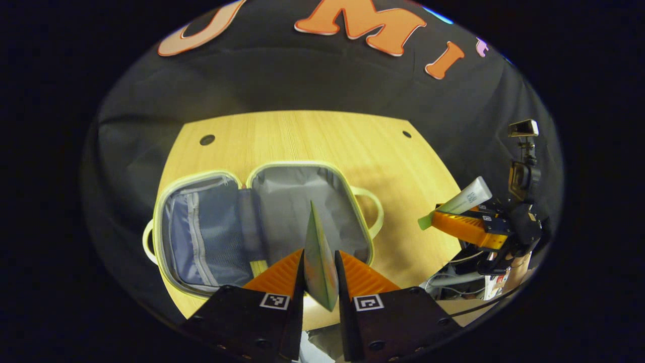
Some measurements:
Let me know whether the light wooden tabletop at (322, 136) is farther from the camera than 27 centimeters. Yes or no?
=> yes
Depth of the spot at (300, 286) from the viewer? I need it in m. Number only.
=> 0.086
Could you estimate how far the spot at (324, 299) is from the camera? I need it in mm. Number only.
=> 78
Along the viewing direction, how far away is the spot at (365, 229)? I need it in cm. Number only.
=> 30.8
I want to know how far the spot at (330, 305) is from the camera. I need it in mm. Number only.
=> 73
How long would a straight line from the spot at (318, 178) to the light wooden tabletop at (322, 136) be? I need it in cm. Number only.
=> 21.2
